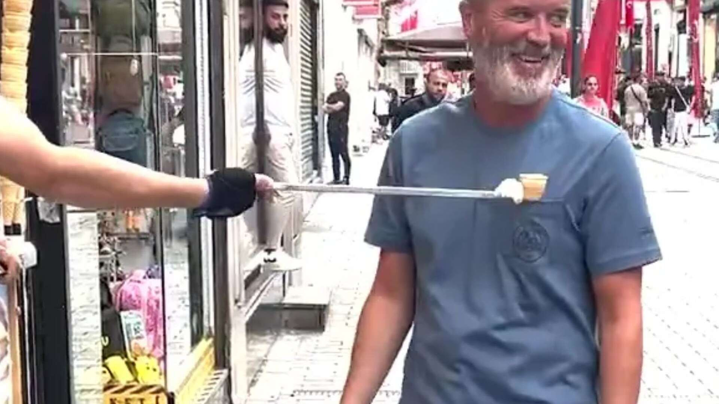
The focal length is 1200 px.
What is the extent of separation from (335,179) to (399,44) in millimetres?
6147

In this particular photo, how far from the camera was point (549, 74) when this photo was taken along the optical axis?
2338 millimetres

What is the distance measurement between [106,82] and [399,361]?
173 cm

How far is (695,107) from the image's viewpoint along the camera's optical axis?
3322 centimetres

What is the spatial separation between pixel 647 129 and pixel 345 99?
61.3 feet

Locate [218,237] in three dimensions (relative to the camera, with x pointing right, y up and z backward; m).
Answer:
(-0.68, -0.17, -5.84)

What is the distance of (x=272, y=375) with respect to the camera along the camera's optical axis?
6953mm

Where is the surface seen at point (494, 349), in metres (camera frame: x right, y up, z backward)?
(0.26, -0.28, -2.29)

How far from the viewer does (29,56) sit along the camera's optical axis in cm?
328

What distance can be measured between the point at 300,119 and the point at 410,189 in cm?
989

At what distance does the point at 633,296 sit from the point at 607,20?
9.26 m

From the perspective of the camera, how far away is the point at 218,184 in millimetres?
2180

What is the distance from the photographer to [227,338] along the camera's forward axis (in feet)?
19.5

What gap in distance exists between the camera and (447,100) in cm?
289

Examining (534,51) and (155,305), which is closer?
(534,51)

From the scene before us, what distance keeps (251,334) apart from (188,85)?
268 centimetres

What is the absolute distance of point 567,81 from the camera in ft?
55.7

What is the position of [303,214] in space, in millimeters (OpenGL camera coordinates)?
(-567, -122, -12070)

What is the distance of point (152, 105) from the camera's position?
4965mm

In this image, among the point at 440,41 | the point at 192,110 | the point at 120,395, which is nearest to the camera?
the point at 120,395

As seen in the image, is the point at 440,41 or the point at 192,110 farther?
the point at 440,41

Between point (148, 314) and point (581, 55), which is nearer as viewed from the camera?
point (148, 314)

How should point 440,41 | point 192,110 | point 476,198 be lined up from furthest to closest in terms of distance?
1. point 440,41
2. point 192,110
3. point 476,198
